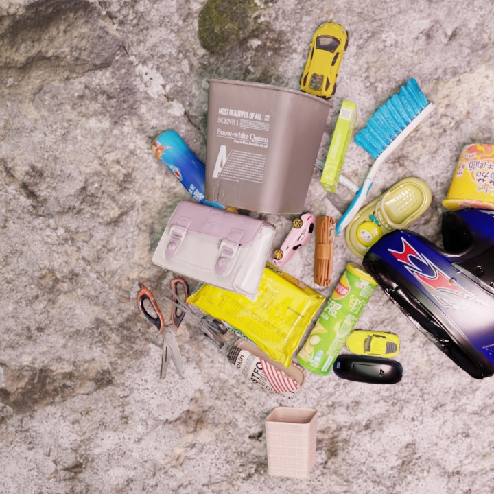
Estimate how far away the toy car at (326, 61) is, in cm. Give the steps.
Endpoints: (334, 22), (315, 95)
Real span ≈ 14.5 cm
Span in the image = √((334 - 315)² + (95 - 22)²) = 75 px
Focal length ≈ 630 px
Depth = focal length × real span / span in the image = 630 × 14.5 / 75 = 121.8 cm
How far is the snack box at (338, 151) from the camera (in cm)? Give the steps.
Endpoints: (351, 101), (325, 190)
Real span ≈ 17.3 cm
Span in the image = √((351 - 325)² + (190 - 101)²) = 93 px
Depth = focal length × real span / span in the image = 630 × 17.3 / 93 = 117.2 cm
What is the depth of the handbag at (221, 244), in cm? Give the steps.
Endpoints: (165, 228), (265, 264)
Real span ≈ 19.9 cm
Span in the image = √((265 - 165)² + (264 - 228)²) = 106 px
Depth = focal length × real span / span in the image = 630 × 19.9 / 106 = 118.3 cm
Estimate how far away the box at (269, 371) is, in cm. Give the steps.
Endpoints: (226, 350), (300, 387)
Real span ≈ 16.5 cm
Span in the image = √((300 - 226)² + (387 - 350)²) = 83 px
Depth = focal length × real span / span in the image = 630 × 16.5 / 83 = 125.2 cm
